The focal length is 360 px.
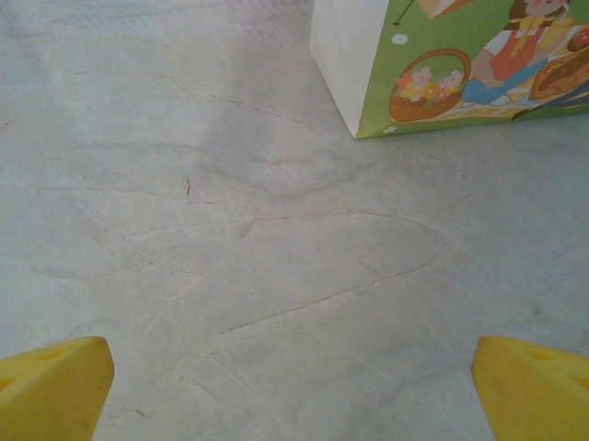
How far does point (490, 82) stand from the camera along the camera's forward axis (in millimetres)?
195

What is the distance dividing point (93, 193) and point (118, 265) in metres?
0.049

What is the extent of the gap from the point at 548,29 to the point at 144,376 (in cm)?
23.9

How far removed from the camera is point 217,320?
15.2 centimetres

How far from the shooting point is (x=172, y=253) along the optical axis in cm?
17.0

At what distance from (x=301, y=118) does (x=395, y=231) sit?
9.8 centimetres

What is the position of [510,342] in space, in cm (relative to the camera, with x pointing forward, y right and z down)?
(8.4, 5.2, 2.8)

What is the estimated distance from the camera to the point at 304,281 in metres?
0.164

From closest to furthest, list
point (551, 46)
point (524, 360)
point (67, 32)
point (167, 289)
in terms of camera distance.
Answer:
1. point (524, 360)
2. point (167, 289)
3. point (551, 46)
4. point (67, 32)

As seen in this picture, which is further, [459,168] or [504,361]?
[459,168]

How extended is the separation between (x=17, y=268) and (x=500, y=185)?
0.251 metres

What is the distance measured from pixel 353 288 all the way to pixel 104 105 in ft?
0.633

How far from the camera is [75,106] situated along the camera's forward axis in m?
0.229

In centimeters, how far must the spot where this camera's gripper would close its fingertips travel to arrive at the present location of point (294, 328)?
6.0

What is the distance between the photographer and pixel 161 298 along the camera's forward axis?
0.156 metres

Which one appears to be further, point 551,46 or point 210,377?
point 551,46

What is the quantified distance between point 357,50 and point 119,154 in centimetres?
14.5

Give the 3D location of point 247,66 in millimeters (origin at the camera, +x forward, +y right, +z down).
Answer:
(263, -31, -113)

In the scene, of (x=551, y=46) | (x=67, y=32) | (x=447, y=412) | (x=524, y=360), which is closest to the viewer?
(x=524, y=360)

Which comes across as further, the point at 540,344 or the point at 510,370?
the point at 540,344

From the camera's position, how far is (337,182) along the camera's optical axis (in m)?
0.201

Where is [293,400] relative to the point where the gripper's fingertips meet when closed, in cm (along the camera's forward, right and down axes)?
(4.3, 0.1, 3.2)

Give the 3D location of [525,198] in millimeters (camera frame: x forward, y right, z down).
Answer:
(200, 132, -13)

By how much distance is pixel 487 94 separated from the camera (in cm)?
20.3

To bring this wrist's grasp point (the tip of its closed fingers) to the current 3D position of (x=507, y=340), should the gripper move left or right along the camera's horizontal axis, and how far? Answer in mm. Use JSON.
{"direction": "right", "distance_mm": 50}

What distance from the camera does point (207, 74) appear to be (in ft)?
0.834

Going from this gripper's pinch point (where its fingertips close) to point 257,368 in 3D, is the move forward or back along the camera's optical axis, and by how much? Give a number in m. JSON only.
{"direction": "forward", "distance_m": 0.049}
